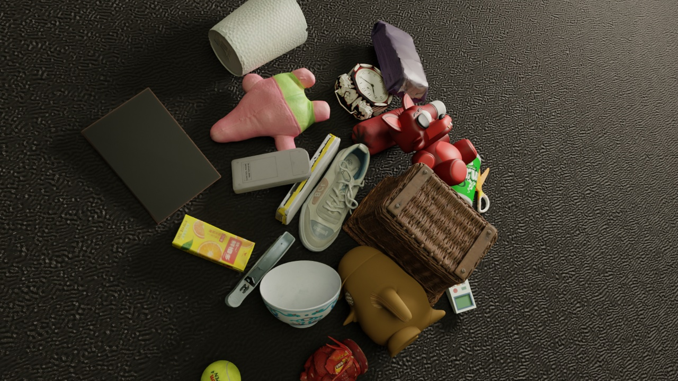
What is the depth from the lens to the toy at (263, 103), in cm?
96.4
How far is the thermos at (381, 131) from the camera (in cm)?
107.5
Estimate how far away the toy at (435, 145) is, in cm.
98.1
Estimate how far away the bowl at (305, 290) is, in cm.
87.6
